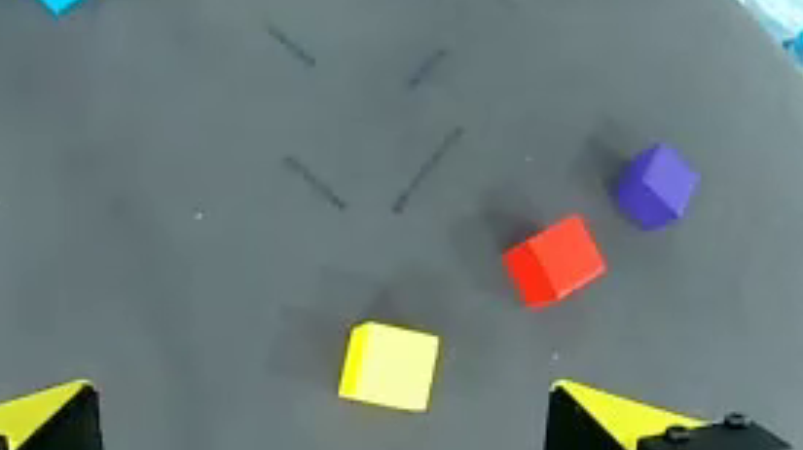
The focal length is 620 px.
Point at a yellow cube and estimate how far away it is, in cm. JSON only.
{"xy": [389, 369], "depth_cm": 23.1}
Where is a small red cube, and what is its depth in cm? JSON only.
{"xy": [550, 267], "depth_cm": 25.7}
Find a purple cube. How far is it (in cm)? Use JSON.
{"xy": [655, 188], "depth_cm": 28.2}
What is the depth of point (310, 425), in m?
0.247
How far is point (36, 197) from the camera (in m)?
0.254
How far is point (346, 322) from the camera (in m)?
0.264
